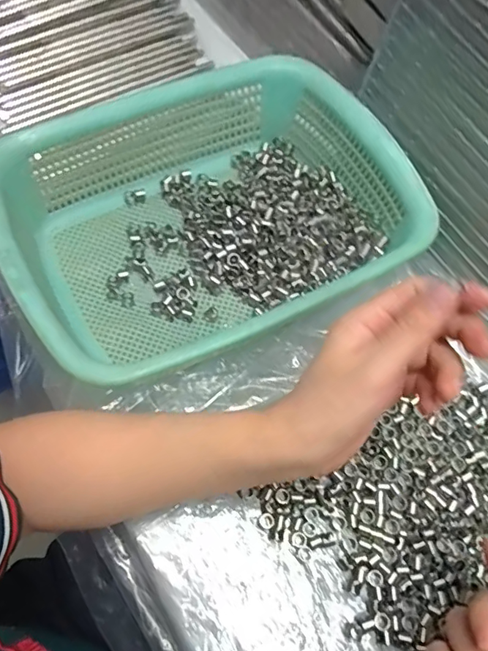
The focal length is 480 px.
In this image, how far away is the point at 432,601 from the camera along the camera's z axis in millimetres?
305

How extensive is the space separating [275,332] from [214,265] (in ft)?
0.246

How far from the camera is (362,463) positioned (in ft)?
1.142

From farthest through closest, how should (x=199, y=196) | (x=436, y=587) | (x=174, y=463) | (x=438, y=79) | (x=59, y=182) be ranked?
(x=199, y=196)
(x=59, y=182)
(x=438, y=79)
(x=436, y=587)
(x=174, y=463)

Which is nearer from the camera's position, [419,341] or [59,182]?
[419,341]

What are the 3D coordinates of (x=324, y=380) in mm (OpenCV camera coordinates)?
(42, 30, 255)

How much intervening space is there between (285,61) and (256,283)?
0.184 m

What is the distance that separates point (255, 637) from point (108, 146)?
38.8cm

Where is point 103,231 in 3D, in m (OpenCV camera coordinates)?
(-0.121, -0.077, 0.422)

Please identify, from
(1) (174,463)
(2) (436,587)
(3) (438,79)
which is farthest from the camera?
(3) (438,79)

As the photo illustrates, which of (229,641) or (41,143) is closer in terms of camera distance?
(229,641)

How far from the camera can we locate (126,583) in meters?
0.331

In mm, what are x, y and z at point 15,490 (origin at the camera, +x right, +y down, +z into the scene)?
(-140, 102, 277)

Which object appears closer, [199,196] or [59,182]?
[59,182]

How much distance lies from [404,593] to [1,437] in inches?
11.18

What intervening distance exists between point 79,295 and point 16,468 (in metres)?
0.156

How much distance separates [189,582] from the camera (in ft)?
0.989

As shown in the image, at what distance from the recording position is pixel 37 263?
0.390m

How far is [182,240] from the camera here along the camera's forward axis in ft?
1.389

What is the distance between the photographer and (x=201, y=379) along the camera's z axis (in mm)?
376

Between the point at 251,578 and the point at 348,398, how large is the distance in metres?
0.153

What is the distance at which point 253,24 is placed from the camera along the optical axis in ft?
1.774

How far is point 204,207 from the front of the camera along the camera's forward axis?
0.438 metres
